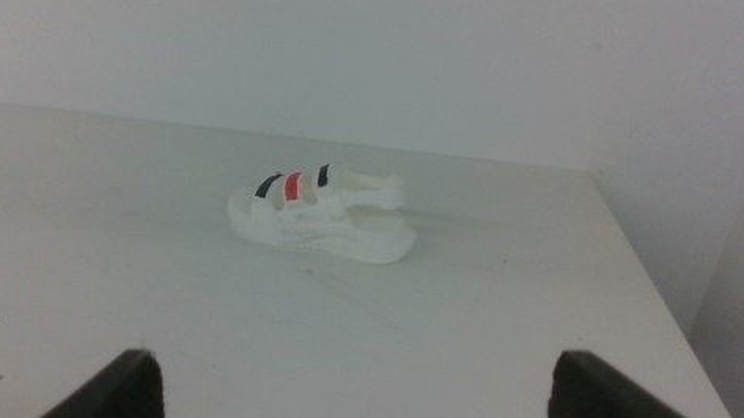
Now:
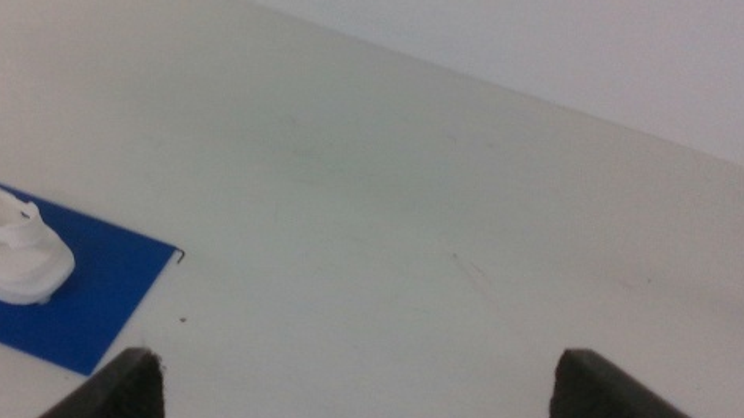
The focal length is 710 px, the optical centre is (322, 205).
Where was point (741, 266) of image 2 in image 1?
[584, 236]
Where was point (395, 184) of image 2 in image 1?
[234, 222]
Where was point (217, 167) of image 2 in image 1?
[33, 235]
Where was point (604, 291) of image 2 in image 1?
[463, 275]
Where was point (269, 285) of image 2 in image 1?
[103, 329]
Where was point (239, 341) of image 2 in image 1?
[71, 387]
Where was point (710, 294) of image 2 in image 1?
[562, 261]
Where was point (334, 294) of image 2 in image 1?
[180, 324]
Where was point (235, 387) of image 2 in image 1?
out of view
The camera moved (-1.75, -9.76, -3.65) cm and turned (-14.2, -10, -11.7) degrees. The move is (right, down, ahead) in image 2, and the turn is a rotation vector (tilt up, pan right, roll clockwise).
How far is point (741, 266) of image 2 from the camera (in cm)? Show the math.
Match in image 1: (584, 236)
Lens distortion: small
Without the rotation = (584, 236) rotated by (14.2, 10, 11.7) degrees = (745, 126)
Parallax in y = 126 - 266 = -140 px
Pixels from centre = 126 - 205 = -79 px
Depth = (focal length * move down - pixels from centre * move ahead) / parallax = (710 * (-9.76) - (-79) * (-3.65)) / (-140) = (-6929.6 - 288.35) / (-140) = -7217.95 / (-140) = 51.6 cm
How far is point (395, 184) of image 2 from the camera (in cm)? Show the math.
Match in image 1: (234, 222)
Lens distortion: small
Without the rotation = (234, 222) rotated by (14.2, 10, 11.7) degrees = (374, 39)
Parallax in y = 39 - 184 = -145 px
Pixels from centre = 39 - 205 = -166 px
Depth = (focal length * move down - pixels from centre * move ahead) / parallax = (710 * (-9.76) - (-166) * (-3.65)) / (-145) = (-6929.6 - 605.9) / (-145) = -7535.5 / (-145) = 52.0 cm
